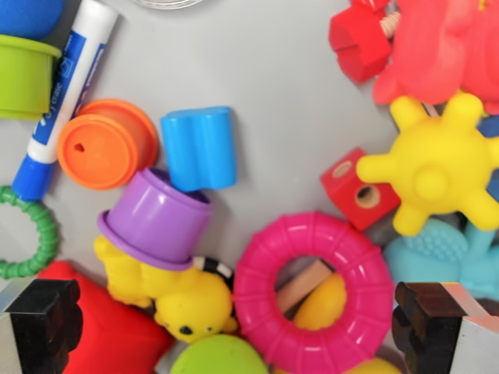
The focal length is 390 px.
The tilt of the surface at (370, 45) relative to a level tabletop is 11°.
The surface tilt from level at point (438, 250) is 21°.
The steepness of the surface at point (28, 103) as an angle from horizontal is 66°.
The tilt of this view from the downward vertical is 17°.
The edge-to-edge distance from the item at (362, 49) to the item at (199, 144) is 6.5 centimeters.
